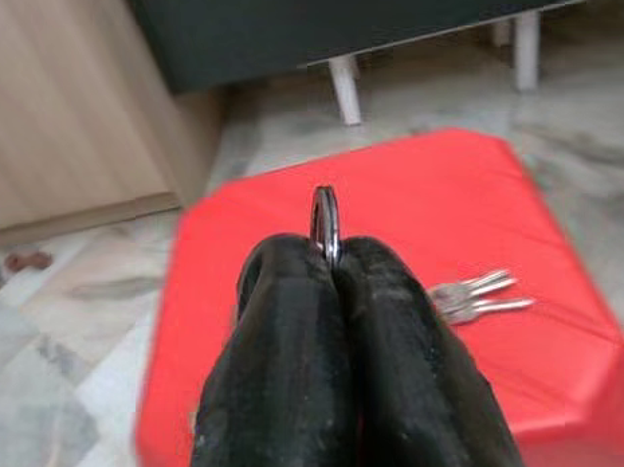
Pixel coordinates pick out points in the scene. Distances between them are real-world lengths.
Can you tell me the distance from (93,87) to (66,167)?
201 mm

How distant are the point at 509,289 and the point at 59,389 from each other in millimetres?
858

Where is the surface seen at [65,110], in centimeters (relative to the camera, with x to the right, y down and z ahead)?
(-45.9, -22.7, 100.5)

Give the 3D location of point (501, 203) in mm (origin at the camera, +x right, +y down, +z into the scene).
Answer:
(120, -19, 345)

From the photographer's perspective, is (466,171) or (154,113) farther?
(154,113)

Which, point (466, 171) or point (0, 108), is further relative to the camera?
point (0, 108)

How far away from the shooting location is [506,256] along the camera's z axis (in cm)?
30.8

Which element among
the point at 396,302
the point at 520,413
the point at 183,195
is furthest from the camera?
the point at 183,195

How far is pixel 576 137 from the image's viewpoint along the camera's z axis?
1.048 meters

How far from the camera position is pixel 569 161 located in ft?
3.292

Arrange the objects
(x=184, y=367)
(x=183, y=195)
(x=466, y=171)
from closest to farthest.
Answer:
(x=184, y=367)
(x=466, y=171)
(x=183, y=195)

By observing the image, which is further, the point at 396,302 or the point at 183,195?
the point at 183,195

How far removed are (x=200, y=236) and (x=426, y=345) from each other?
1.165 feet

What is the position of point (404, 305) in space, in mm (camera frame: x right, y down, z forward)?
(11, 9, 67)

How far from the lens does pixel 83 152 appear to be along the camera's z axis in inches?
42.02

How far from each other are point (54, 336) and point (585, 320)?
98.6cm

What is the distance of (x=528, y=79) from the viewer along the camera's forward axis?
1201mm

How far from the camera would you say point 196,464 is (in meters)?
0.060

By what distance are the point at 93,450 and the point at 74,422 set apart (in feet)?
0.240

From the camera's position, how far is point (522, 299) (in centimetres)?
28.1

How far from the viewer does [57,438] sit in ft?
2.757

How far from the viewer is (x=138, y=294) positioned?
1034mm

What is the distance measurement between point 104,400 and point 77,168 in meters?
0.481
